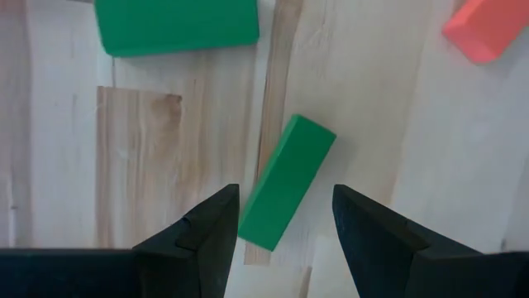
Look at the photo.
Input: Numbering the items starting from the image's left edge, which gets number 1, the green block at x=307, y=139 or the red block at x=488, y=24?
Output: the green block
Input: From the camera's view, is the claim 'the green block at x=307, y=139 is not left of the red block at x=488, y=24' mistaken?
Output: yes
